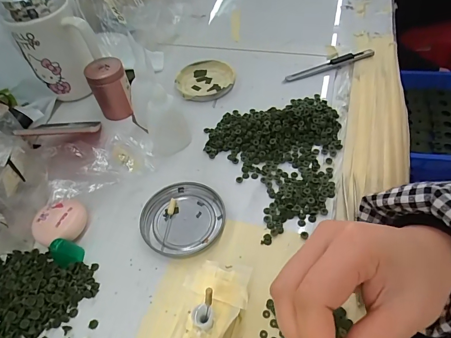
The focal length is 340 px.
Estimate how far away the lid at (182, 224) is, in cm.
32.6
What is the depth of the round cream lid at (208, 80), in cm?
46.2
